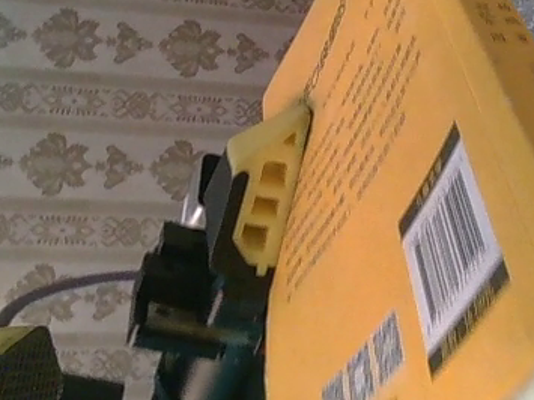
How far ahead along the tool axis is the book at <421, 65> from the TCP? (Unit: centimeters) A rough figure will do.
That'd be 6 centimeters.
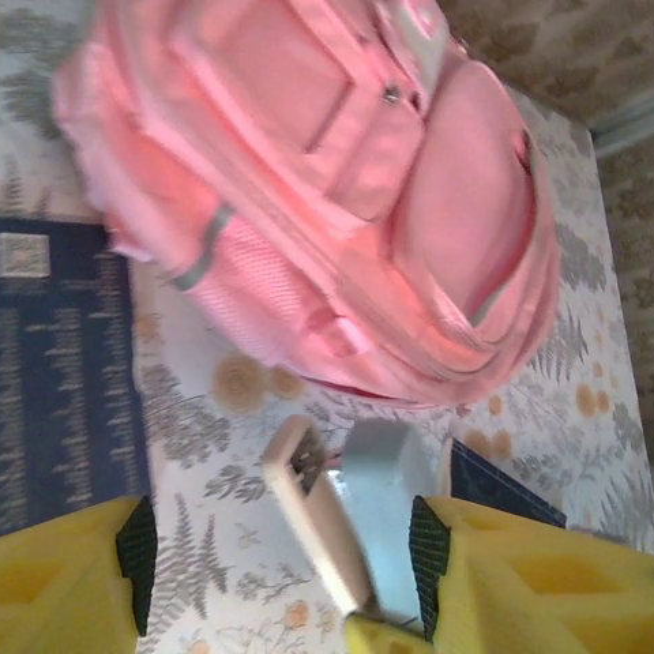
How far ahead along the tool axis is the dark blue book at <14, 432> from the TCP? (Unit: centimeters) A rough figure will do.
That'd be 16 centimeters.
